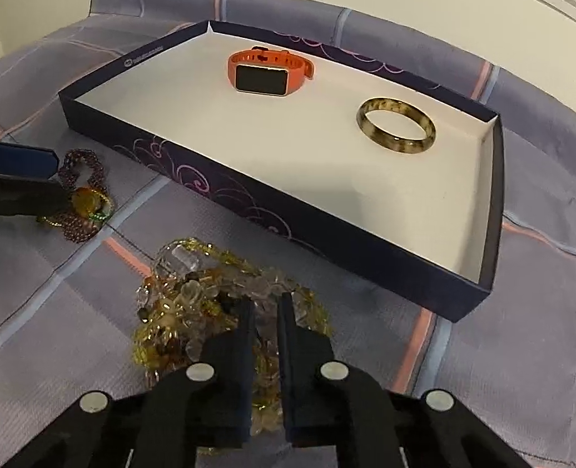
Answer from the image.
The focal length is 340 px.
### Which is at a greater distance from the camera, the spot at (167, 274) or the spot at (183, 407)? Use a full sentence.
Comparing the spot at (183, 407) and the spot at (167, 274), the more distant object is the spot at (167, 274).

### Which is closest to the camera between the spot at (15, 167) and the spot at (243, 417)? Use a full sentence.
Of the spot at (15, 167) and the spot at (243, 417), the lower depth value goes to the spot at (243, 417).

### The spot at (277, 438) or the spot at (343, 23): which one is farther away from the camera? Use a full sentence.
Of the spot at (277, 438) and the spot at (343, 23), the more remote from the camera is the spot at (343, 23).

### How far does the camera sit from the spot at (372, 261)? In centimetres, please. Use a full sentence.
Along the camera's viewing axis, the spot at (372, 261) is 15.0 cm out.

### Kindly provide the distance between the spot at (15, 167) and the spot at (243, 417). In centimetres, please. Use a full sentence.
The spot at (15, 167) and the spot at (243, 417) sit about 18.4 cm from each other.

